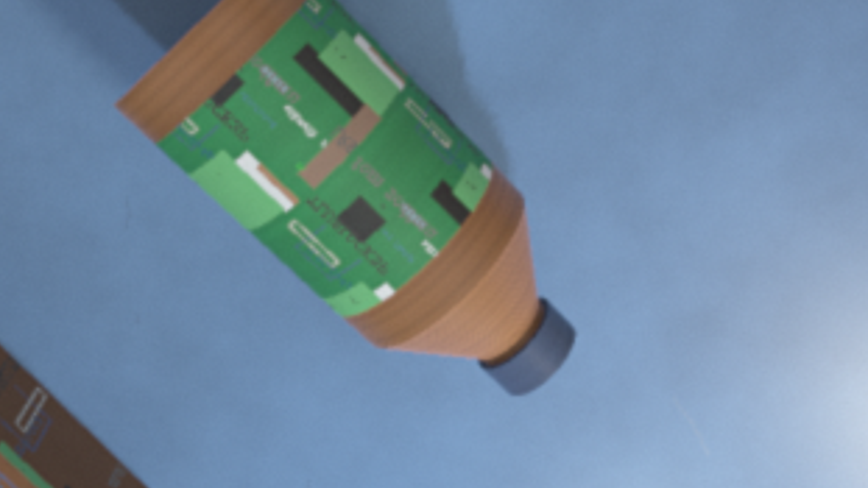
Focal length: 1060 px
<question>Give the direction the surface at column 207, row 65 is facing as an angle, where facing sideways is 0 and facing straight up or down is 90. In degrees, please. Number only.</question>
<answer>89</answer>
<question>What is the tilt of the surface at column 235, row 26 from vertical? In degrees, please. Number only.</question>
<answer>67</answer>
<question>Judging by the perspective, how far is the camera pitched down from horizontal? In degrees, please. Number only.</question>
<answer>70</answer>
